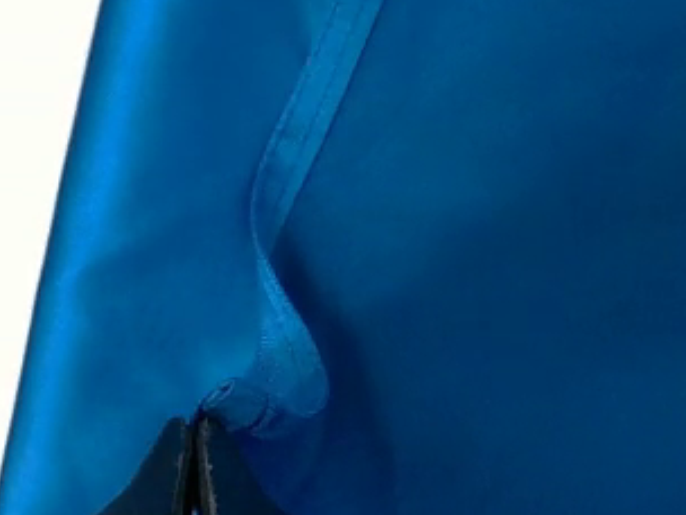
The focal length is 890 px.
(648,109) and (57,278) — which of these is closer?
(648,109)

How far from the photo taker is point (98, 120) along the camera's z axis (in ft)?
0.557

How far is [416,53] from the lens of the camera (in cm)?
15.2

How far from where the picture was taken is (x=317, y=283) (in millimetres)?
159

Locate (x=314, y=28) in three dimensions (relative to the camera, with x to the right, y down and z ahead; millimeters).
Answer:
(-5, -39, 157)

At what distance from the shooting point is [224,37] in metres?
0.160

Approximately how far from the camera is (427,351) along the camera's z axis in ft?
0.512

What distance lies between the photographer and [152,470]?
0.374 ft

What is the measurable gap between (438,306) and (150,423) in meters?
0.061

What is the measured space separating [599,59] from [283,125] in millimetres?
52

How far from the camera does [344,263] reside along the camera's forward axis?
15.8 centimetres

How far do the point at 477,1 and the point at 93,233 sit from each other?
81 mm

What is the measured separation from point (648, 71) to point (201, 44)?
0.073m

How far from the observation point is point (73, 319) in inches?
6.77

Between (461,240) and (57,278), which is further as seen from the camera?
(57,278)

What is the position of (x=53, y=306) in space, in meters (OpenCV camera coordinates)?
(-0.060, 0.010, 0.177)

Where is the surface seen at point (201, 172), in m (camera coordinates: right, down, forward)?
(-0.026, -0.016, 0.163)

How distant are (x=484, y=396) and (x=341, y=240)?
3.6cm

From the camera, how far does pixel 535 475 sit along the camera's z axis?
0.506ft

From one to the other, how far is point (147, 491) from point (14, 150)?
10.5cm
